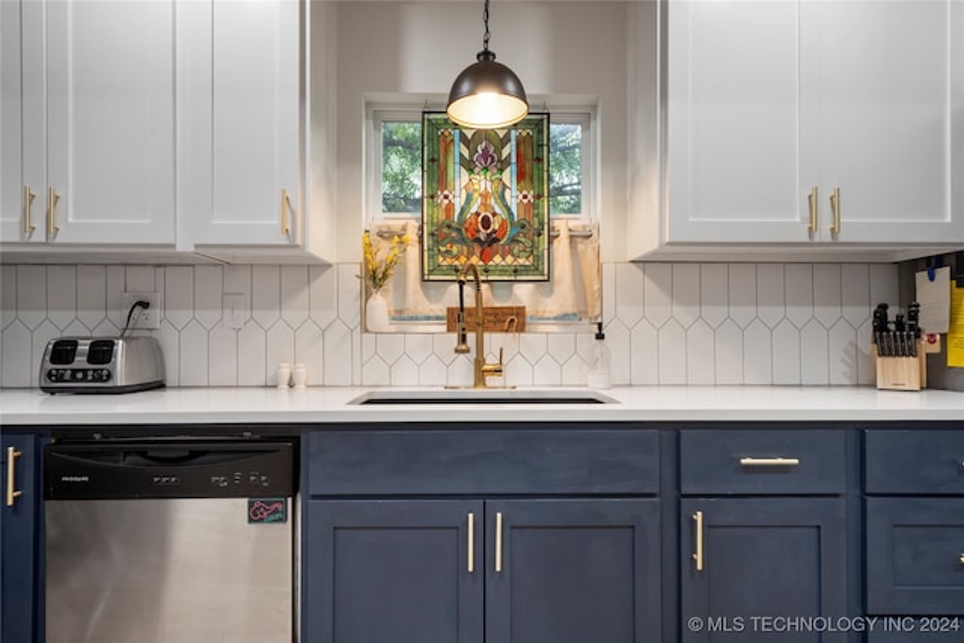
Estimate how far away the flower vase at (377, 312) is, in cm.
204.3
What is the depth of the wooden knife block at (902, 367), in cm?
193.2
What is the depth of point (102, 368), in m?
1.795
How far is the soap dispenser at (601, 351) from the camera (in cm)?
202.7
